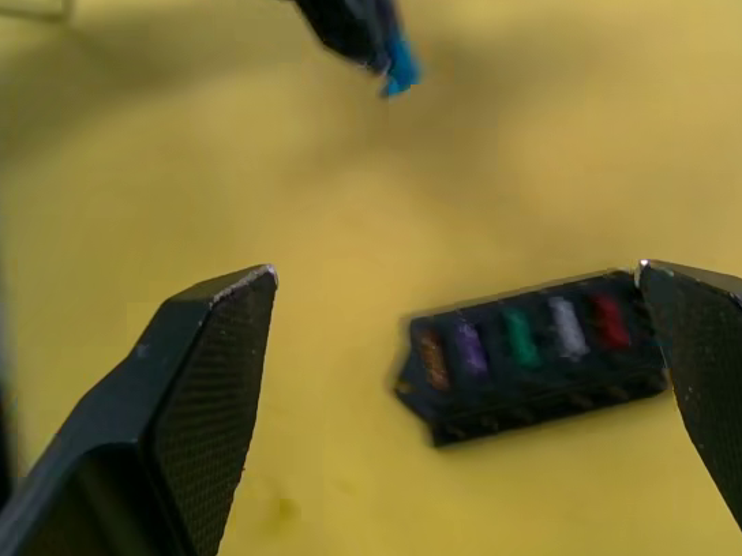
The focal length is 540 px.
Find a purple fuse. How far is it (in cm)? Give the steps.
Position in the image: (467, 335)
Opposite edges: (461, 321), (480, 376)
Size in pixels = √((480 - 461)² + (376 - 321)²) = 58 px
Physical size ≈ 1.9 cm
Distance = focal length × physical size / size in pixels = 540 × 1.9 / 58 = 17.7 cm
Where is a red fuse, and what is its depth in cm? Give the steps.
Position in the image: (615, 333)
Opposite edges: (600, 295), (621, 350)
Size in pixels = √((621 - 600)² + (350 - 295)²) = 59 px
Physical size ≈ 2.0 cm
Distance = focal length × physical size / size in pixels = 540 × 2.0 / 59 = 18.3 cm
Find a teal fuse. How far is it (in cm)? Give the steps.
Position in the image: (524, 346)
Opposite edges: (511, 309), (529, 367)
Size in pixels = √((529 - 511)² + (367 - 309)²) = 61 px
Physical size ≈ 2.0 cm
Distance = focal length × physical size / size in pixels = 540 × 2.0 / 61 = 17.7 cm
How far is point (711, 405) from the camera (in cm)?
8.1
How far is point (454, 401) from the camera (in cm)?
18.2
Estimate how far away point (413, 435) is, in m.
0.206
